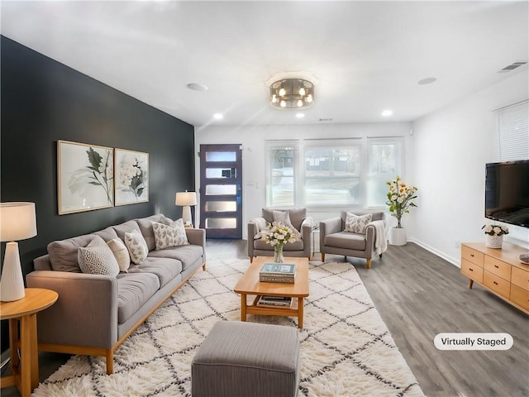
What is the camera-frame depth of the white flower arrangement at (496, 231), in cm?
323.4
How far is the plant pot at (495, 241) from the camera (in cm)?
324.2
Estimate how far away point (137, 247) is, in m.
3.13
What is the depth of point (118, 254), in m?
2.85
